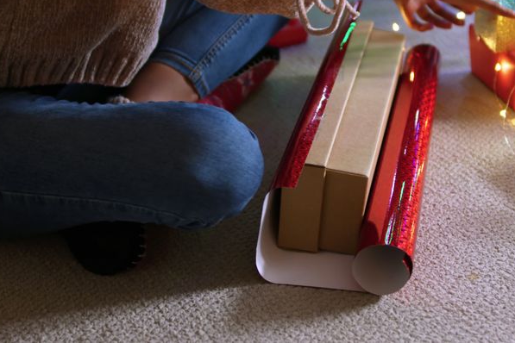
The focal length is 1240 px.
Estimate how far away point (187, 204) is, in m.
1.315
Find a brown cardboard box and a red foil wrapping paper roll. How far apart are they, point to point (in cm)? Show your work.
Brown cardboard box: pixel (319, 153), depth: about 134.5 cm
Red foil wrapping paper roll: pixel (399, 178), depth: about 139.5 cm
Difference across the image: about 9.3 cm
Depth difference = 139.5 - 134.5 = 5.0 cm
Straight-line distance = sqrt(difference across the image^2 + depth difference^2) = sqrt(9.3^2 + 5.0^2) = 10.6 cm
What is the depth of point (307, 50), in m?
1.923
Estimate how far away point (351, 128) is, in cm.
140.4
